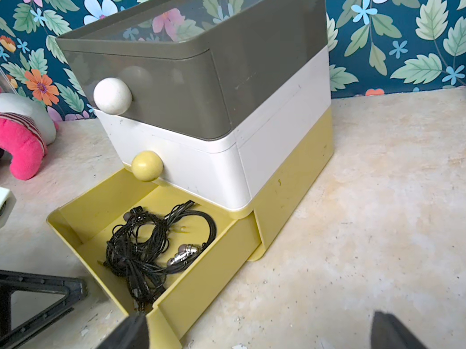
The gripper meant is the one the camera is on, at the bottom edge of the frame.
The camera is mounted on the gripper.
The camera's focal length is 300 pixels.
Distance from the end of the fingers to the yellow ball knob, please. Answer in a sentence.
Measured at the fingertips, my distance to the yellow ball knob is 216mm.
